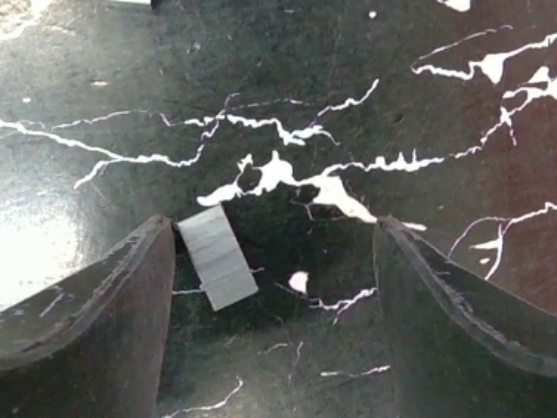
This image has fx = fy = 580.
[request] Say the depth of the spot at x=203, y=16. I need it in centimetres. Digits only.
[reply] 14.8
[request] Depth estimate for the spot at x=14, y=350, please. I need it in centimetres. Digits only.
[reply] 6.9
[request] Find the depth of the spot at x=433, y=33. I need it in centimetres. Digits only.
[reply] 15.9
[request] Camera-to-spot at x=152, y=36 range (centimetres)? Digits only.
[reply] 14.6
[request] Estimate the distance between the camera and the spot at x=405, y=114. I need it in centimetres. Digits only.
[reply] 16.1
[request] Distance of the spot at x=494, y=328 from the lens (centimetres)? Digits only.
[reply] 7.9
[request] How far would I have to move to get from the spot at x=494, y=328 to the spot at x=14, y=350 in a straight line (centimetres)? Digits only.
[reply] 6.1
